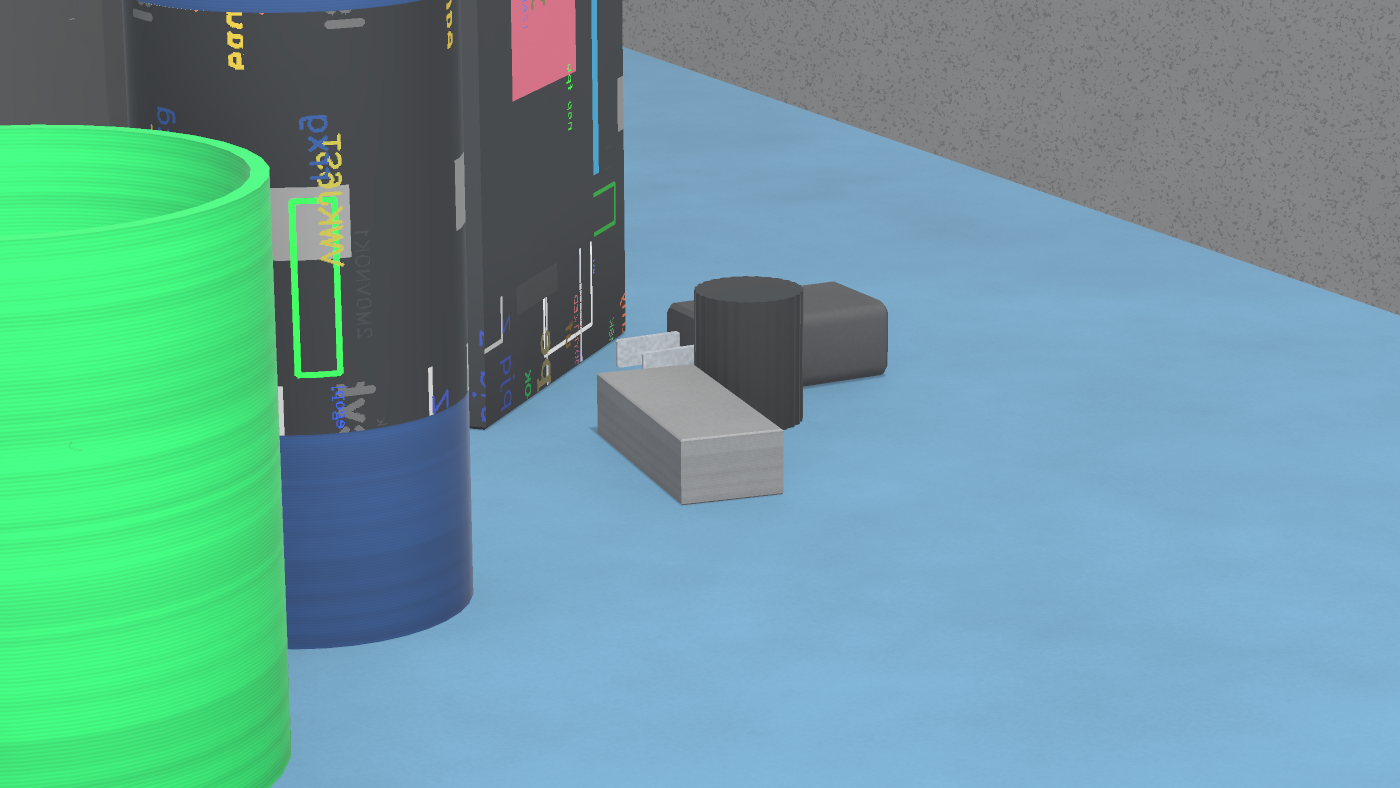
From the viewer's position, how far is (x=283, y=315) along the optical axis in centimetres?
60.9

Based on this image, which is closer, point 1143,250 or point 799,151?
point 1143,250

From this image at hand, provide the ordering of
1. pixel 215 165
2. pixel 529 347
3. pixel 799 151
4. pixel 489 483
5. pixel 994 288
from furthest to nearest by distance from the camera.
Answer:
pixel 799 151, pixel 994 288, pixel 529 347, pixel 489 483, pixel 215 165

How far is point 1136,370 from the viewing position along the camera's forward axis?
0.806 meters

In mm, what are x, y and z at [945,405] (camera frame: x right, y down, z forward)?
(55, 3, 778)

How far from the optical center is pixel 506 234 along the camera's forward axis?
2.497ft

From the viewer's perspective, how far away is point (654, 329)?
0.844m

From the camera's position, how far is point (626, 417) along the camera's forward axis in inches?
28.98

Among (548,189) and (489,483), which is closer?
(489,483)

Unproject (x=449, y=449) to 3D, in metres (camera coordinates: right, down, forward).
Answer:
(-0.045, 0.010, 0.634)

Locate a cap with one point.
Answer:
[753,342]

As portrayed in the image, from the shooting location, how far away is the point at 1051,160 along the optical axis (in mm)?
3290

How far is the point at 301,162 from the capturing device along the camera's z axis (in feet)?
1.975

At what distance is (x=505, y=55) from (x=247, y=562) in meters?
0.229

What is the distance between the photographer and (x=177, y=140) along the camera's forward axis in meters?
0.579

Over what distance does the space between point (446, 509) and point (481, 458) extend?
10.5cm

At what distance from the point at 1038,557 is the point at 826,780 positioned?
12.2cm

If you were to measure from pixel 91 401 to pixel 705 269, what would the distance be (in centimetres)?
39.7
